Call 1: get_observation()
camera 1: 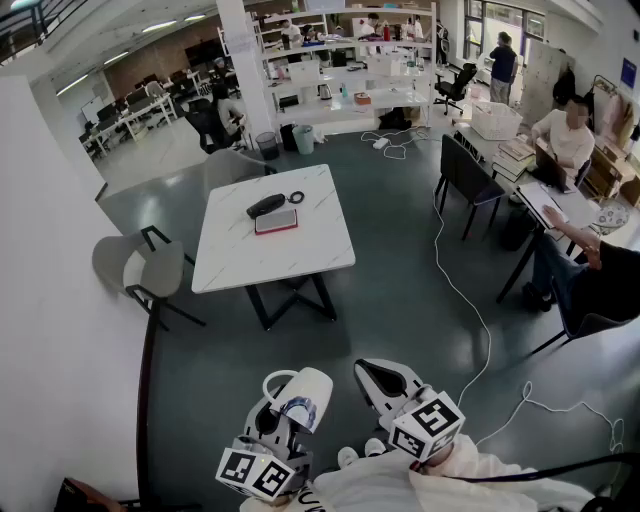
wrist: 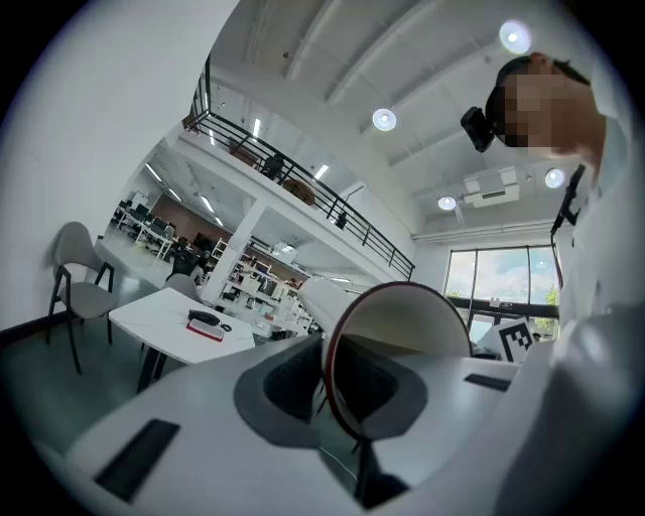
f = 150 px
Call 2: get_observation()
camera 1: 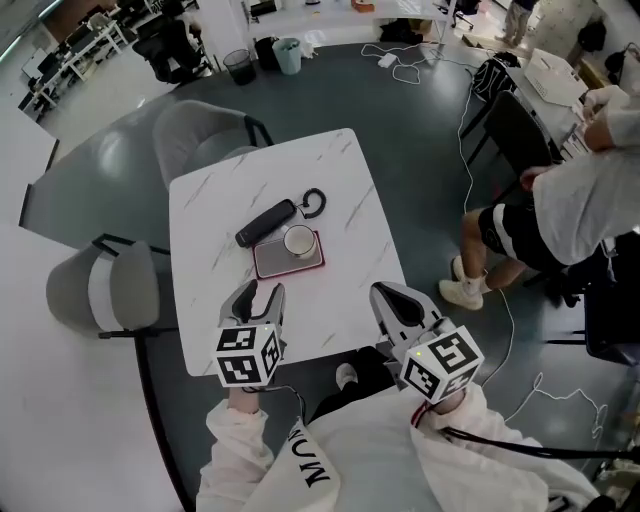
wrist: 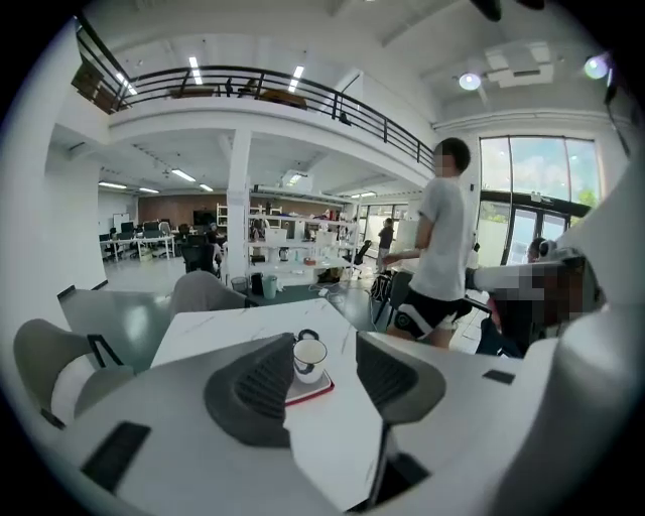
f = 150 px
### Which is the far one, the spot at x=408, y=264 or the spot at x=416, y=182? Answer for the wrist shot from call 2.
spot at x=416, y=182

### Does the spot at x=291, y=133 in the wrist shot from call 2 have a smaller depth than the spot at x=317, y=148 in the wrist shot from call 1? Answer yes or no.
yes

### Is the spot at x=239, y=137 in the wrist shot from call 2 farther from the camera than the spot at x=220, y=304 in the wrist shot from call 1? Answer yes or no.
no

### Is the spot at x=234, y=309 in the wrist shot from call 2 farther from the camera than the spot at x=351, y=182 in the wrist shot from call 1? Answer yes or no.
no

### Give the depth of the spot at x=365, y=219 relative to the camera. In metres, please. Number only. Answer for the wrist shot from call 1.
4.40

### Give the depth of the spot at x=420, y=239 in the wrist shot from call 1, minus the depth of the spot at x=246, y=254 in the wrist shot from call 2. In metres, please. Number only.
3.00

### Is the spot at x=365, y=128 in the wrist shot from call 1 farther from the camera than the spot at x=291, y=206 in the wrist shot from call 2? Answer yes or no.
no

